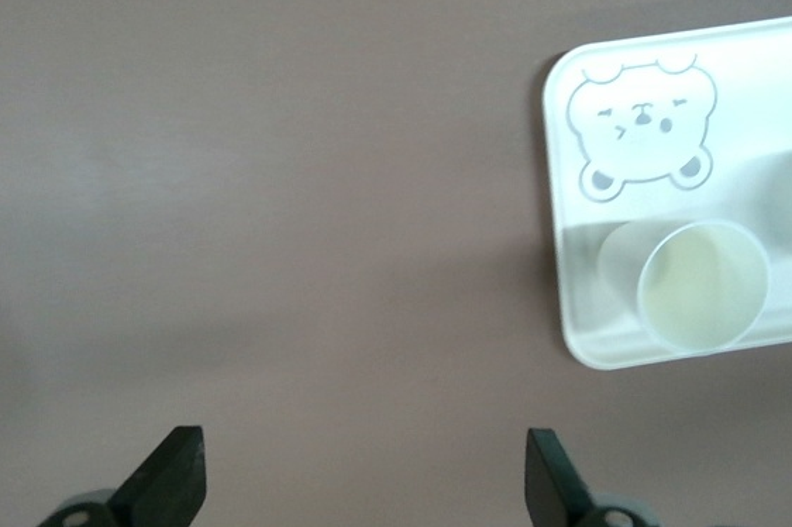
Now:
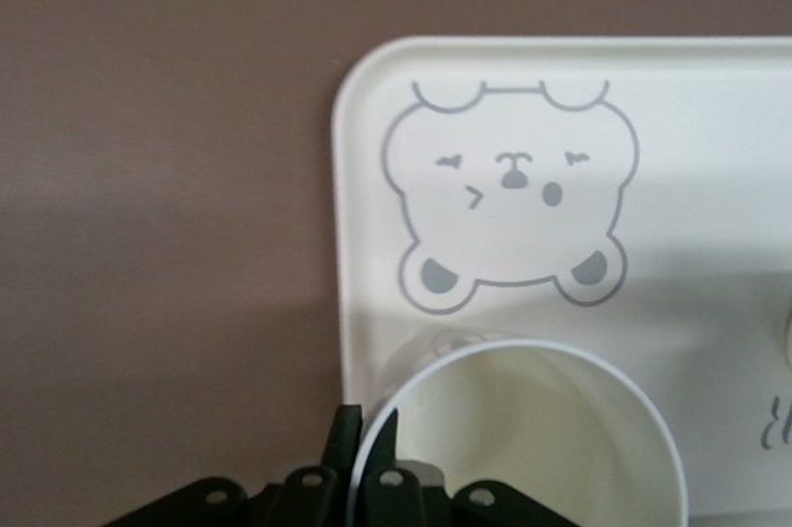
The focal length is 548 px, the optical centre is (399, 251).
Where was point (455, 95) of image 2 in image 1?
[606, 73]
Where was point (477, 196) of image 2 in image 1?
[622, 131]
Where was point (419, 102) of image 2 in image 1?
[585, 80]
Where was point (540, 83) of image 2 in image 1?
[656, 60]
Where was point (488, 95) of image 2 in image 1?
[625, 71]
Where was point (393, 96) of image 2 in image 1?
[572, 78]
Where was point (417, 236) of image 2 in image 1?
[589, 158]
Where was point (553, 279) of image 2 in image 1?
[668, 175]
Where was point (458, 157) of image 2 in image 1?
[610, 109]
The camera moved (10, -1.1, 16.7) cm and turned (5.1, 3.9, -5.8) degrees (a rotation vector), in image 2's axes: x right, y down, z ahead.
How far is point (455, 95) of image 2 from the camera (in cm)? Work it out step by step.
Match in image 1: (606, 73)
Lens distortion: small
Without the rotation = (606, 73) rotated by (-5.1, -3.9, 5.8) degrees = (574, 148)
Parallax in x = 574 - 455 = 119 px
Pixels from centre = 574 - 399 = 175 px
Depth = (focal length * move right - pixels from centre * move ahead) / parallax = (548 * 10 - 175 * 16.7) / 119 = (5480 - 2922.5) / 119 = 2557.5 / 119 = 21.5 cm
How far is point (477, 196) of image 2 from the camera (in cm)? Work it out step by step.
Match in image 1: (622, 131)
Lens distortion: small
Without the rotation = (622, 131) rotated by (-5.1, -3.9, 5.8) degrees = (585, 204)
Parallax in x = 585 - 477 = 108 px
Pixels from centre = 585 - 399 = 186 px
Depth = (focal length * move right - pixels from centre * move ahead) / parallax = (548 * 10 - 186 * 16.7) / 108 = (5480 - 3106.2) / 108 = 2373.8 / 108 = 22.0 cm
